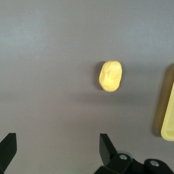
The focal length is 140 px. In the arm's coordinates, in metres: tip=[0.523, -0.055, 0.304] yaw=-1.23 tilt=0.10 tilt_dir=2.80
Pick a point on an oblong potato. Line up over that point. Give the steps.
Oblong potato: pixel (111, 75)
Where the gripper would land: (69, 93)
Offset right in the picture: about 0.114 m
Offset up in the picture: about 0.058 m
Picture right, in the arm's axes = (cos(yaw), sin(yaw)) = (cos(-1.23), sin(-1.23)) = (0.334, -0.942)
Picture up, in the arm's axes = (-sin(yaw), cos(yaw)) = (0.942, 0.334)
Move = offset right * picture right + offset up * picture up = 0.114 * (0.334, -0.942) + 0.058 * (0.942, 0.334) = (0.093, -0.088) m
Target = tip + move = (0.523, -0.055) + (0.093, -0.088) = (0.616, -0.143) m
Length of the move = sqrt(0.093^2 + (-0.088)^2) = 0.128 m
Lined up before moving (within 0.02 m)? 0.128 >= 0.02, so no
